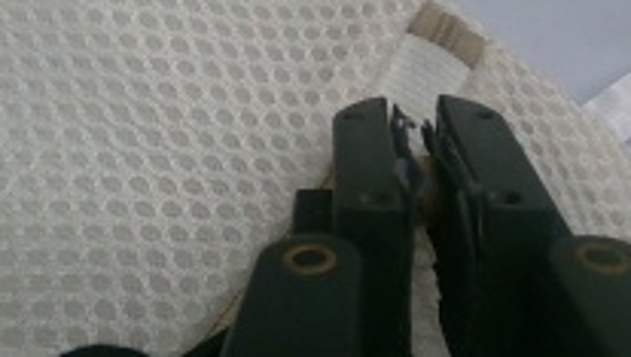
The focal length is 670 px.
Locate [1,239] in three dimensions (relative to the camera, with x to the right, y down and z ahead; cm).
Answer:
(-4.6, 0.9, 10.2)

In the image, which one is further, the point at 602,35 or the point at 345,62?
the point at 602,35

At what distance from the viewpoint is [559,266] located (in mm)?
65

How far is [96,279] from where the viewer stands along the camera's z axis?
0.103m

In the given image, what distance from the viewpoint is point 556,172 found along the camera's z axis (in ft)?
0.348

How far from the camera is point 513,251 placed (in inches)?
2.87

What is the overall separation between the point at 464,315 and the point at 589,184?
46 millimetres

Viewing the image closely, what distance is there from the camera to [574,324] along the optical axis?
0.061 m

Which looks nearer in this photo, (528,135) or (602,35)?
(528,135)

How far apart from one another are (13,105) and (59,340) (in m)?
0.037

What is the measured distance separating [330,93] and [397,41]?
2.1 cm

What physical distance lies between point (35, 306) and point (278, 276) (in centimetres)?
5.0

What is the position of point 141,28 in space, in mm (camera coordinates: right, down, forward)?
(-29, -26, 113)

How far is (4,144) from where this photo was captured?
4.13 inches

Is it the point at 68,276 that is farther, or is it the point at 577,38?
the point at 577,38

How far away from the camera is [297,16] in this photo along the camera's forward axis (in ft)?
0.390

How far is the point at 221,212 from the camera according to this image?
10.6 centimetres

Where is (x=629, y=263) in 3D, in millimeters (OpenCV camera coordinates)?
(31, 8, 65)

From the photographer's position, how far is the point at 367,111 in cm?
9.3

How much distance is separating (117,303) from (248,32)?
4.9 centimetres

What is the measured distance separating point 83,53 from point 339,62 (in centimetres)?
4.3
